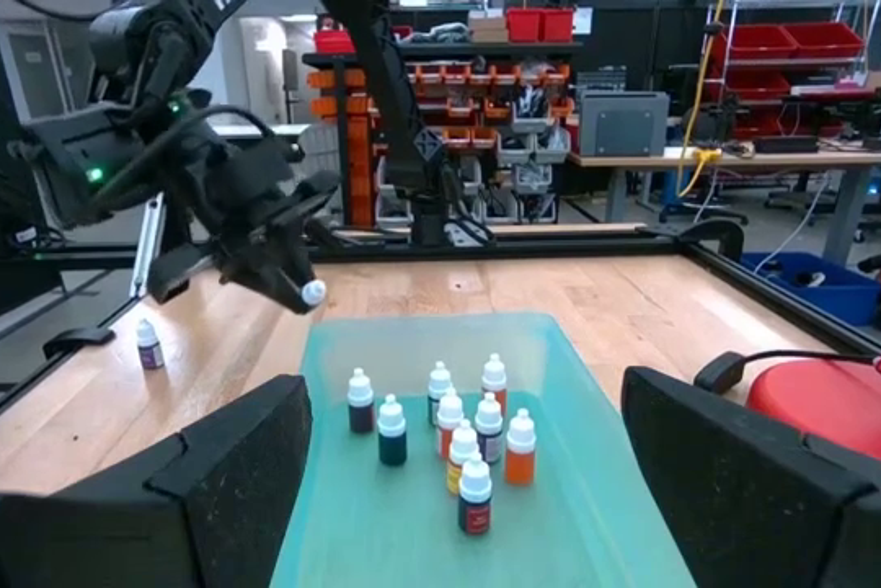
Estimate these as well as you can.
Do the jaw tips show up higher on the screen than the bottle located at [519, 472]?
Yes
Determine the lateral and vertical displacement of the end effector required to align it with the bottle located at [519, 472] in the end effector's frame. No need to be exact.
Right by 5 cm, down by 16 cm
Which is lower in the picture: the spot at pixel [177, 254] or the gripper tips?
The gripper tips
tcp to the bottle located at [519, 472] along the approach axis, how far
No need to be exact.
17 cm
